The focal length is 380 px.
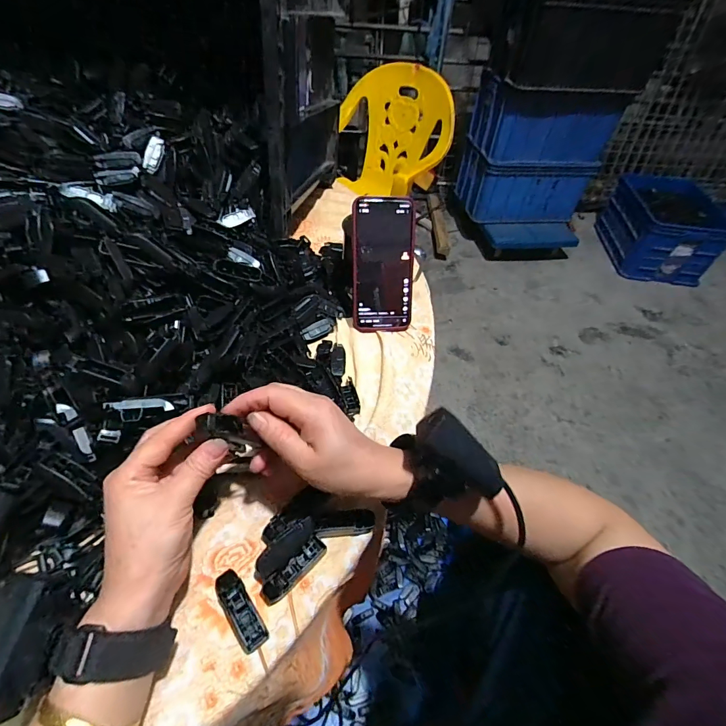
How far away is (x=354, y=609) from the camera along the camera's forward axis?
96.6 cm

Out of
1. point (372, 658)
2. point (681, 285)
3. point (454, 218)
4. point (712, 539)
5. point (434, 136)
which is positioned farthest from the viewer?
point (454, 218)

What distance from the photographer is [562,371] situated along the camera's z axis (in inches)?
65.04

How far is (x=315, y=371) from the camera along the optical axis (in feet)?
1.403

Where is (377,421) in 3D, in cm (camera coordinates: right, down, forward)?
(1.5, 6.2, 40.8)

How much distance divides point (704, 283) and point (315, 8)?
2313mm

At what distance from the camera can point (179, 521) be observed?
25.0 centimetres

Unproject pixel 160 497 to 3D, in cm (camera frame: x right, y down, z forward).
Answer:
(-13.2, 8.8, 25.1)

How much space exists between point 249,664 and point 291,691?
0.299 feet

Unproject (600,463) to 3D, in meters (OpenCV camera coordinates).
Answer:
(0.837, 0.354, 1.355)

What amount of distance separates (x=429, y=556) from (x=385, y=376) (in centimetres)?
80.1

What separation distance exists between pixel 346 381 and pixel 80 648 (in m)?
0.301

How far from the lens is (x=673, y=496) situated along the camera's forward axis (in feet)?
4.016

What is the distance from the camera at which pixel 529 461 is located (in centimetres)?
134.5

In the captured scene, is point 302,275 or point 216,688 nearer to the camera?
point 216,688

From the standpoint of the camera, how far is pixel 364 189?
1.842 meters

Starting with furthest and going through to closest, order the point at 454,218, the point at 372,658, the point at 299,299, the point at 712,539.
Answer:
the point at 454,218
the point at 712,539
the point at 372,658
the point at 299,299

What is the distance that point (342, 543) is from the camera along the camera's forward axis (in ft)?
1.089

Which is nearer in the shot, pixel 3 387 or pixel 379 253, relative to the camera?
pixel 3 387

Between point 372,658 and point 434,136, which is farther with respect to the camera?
point 434,136

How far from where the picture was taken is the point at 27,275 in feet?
1.138

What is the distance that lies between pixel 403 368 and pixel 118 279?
306 mm

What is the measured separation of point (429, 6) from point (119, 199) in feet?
7.878
